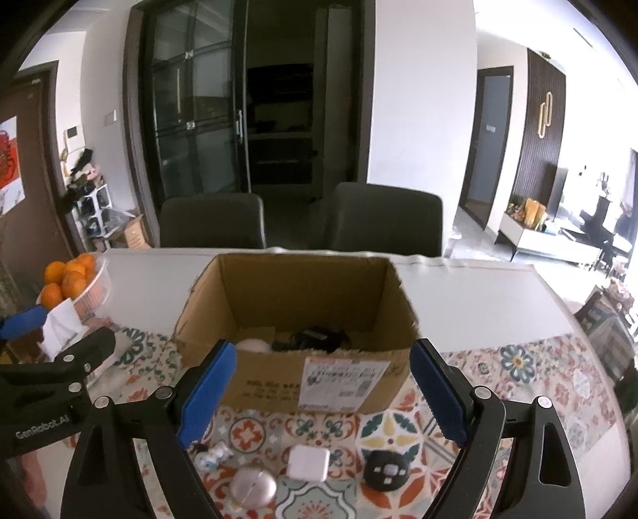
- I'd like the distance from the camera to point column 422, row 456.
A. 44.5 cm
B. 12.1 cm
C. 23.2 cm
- C
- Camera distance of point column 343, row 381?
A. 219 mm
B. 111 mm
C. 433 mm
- A
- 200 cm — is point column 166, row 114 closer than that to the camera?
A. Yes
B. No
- A
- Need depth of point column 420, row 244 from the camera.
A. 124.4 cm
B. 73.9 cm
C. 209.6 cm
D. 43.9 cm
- B
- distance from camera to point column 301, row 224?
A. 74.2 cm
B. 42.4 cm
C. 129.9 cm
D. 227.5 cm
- D
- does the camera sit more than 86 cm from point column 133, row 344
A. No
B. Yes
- A
